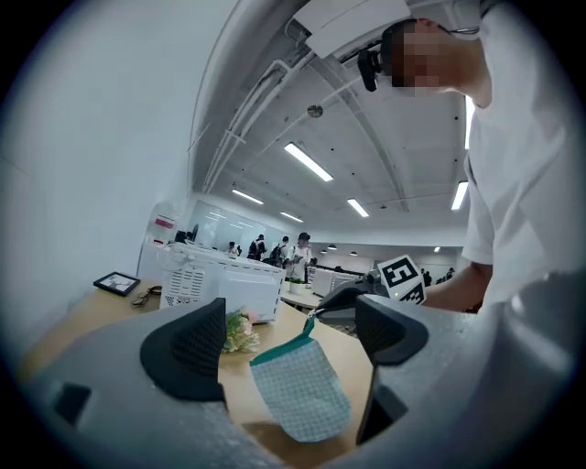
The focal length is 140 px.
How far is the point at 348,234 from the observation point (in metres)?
5.376

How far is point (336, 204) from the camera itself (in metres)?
5.635

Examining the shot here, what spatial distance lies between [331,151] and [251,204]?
3.702 meters

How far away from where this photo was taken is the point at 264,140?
3.117 meters

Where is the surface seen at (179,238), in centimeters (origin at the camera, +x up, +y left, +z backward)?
(-26.2, 362.5, -368.7)

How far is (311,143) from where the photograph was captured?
2.939 meters

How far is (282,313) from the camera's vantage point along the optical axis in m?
0.706

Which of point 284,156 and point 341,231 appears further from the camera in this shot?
point 341,231

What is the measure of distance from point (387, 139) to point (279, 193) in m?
4.502

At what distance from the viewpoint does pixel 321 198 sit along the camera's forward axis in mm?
5410

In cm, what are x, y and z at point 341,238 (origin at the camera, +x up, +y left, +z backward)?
(-33.3, -194.4, -544.8)

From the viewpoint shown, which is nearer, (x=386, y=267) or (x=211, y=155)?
(x=386, y=267)

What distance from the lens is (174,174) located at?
4.560 feet

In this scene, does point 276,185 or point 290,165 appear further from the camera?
point 276,185

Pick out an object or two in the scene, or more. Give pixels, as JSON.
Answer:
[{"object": "pouch", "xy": [301, 393]}]

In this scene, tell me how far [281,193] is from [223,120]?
370.8cm

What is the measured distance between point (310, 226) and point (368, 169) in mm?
3484

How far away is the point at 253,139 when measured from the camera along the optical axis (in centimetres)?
312.6
